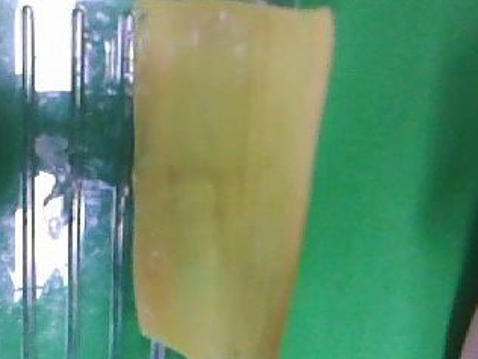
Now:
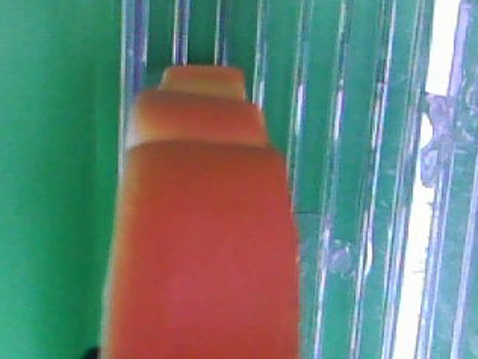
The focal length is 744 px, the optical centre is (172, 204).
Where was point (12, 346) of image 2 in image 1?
out of view
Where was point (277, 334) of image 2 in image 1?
moved
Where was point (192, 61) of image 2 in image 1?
out of view
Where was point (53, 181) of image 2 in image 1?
out of view
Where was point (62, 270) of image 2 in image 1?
out of view
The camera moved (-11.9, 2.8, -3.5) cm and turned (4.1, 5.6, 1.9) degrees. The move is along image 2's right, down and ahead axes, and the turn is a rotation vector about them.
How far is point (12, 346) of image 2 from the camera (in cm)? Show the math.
In image 1: out of view, so can't triangulate
Estimated depth ≈ 20.7 cm
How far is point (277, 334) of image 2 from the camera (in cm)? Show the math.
In image 1: it moved, so can't triangulate
Estimated depth ≈ 7.5 cm
